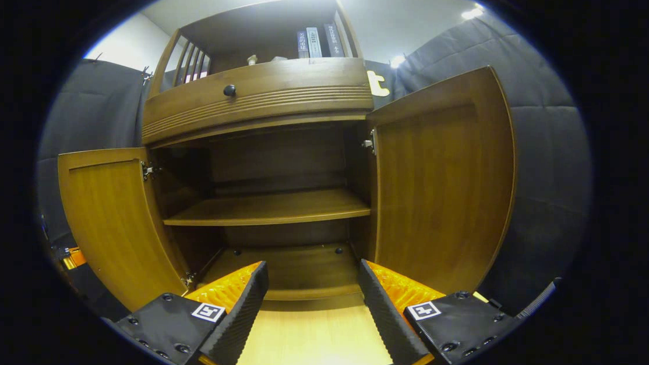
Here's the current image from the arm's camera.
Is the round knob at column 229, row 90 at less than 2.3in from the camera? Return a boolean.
false
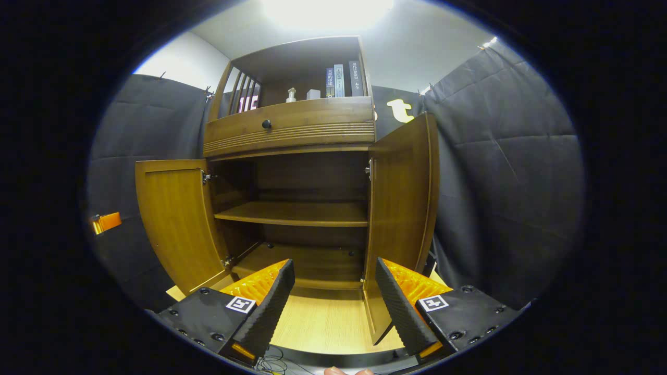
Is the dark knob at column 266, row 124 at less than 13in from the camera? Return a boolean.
true
